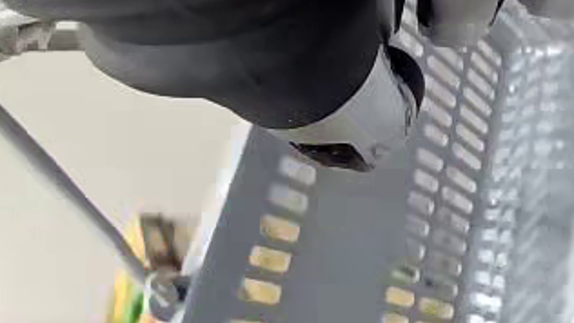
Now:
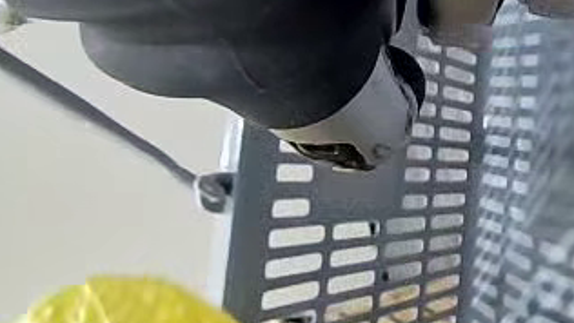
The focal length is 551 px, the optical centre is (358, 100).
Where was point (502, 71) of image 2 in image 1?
hidden
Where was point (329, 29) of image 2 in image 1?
on the gripper
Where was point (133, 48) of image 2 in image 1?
on the gripper
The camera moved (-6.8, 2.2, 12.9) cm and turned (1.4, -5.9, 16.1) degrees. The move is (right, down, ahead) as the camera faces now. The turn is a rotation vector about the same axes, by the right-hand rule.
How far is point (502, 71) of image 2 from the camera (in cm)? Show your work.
In image 1: hidden, so can't triangulate
Estimated depth ≈ 32.5 cm
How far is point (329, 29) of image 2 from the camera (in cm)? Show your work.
In image 1: it moves with the camera, so can't triangulate
Estimated depth ≈ 7.4 cm
